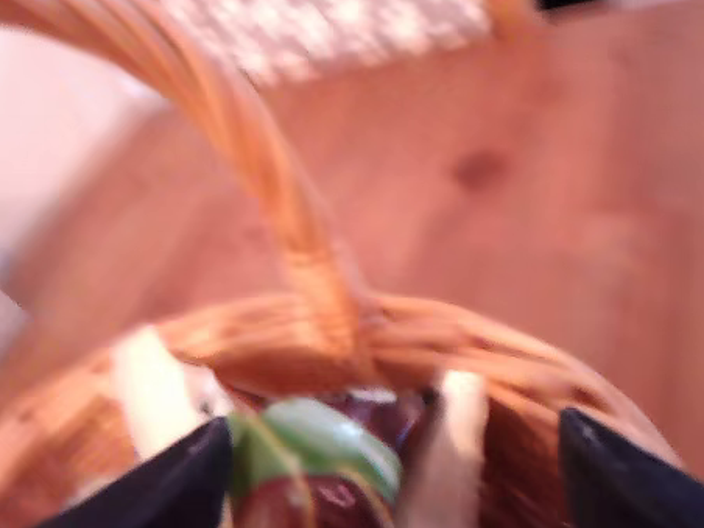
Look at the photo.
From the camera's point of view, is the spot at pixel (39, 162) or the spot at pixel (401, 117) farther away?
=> spot at pixel (39, 162)
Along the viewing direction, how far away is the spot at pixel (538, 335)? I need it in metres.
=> 0.305
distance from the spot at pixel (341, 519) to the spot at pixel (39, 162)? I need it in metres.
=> 0.566
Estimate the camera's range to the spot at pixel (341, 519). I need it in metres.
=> 0.130
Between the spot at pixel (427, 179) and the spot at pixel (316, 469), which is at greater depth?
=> spot at pixel (427, 179)
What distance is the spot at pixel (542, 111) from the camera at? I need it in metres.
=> 0.415
